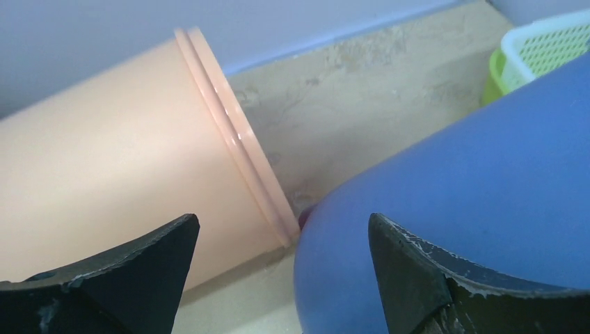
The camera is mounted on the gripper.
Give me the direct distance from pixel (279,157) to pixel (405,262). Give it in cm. 35.7cm
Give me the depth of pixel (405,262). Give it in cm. 9.8cm
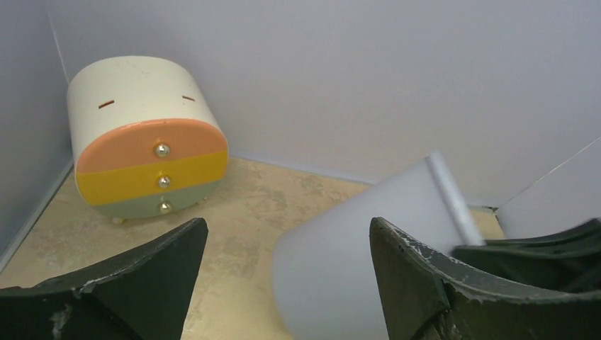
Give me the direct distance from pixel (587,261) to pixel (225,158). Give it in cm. 48.9cm
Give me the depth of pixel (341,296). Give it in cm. 34.9cm
